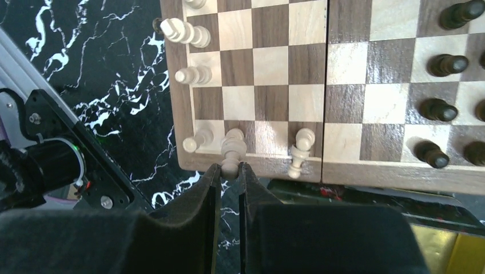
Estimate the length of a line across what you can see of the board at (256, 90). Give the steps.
Actual span ≈ 14.1 cm
Edges: (170, 90), (324, 90)
Span in the image = 324 - 170 = 154 px
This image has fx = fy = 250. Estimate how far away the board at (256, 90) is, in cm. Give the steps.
Depth = focal length × actual span / span in the image = 250 × 14.1 / 154 = 22.9 cm
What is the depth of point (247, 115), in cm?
22.2
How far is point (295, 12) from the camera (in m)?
0.189
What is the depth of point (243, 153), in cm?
15.9
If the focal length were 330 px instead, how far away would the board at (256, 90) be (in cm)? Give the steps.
Depth = focal length × actual span / span in the image = 330 × 14.1 / 154 = 30.2 cm
